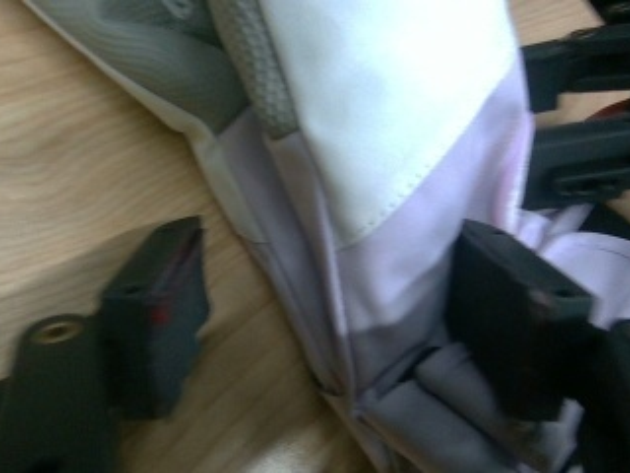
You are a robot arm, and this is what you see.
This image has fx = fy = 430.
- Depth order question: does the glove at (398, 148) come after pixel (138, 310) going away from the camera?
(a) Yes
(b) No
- a
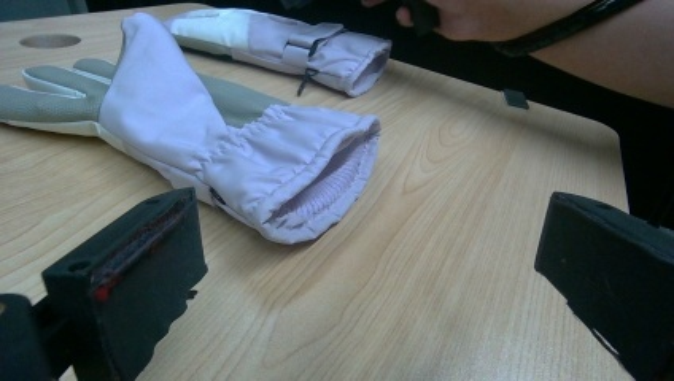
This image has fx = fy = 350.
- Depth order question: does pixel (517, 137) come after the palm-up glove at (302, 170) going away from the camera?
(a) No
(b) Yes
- b
